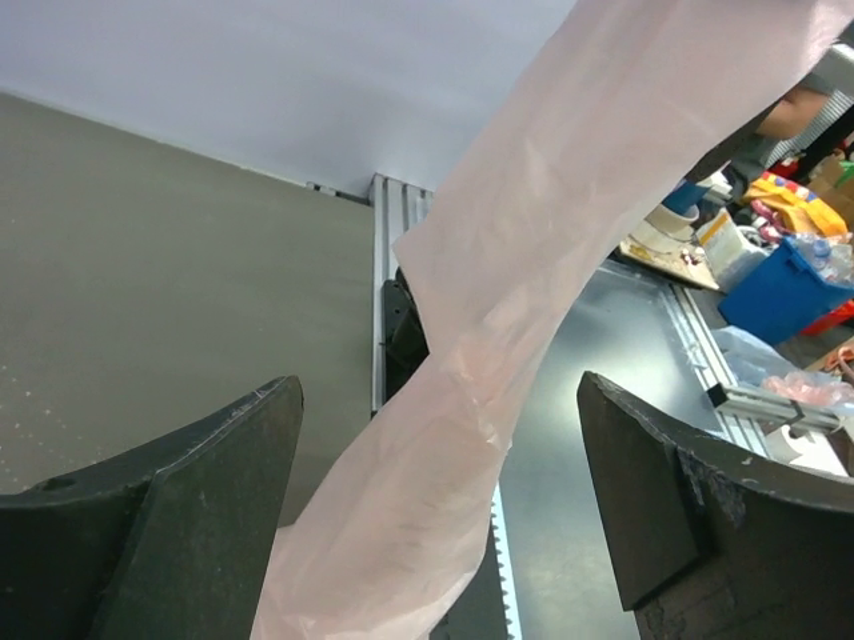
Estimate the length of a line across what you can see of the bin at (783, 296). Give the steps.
True span: about 36.1 cm
Opposite edges: (756, 270), (810, 323)
Span in the image = sqrt((810 - 756)^2 + (323 - 270)^2) = 76 px
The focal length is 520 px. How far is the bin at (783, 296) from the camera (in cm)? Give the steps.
Depth = focal length * true span / span in the image = 520 * 36.1 / 76 = 247.0 cm
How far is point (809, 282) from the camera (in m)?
2.39
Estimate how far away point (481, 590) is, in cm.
43.0
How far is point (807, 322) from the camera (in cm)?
253.6
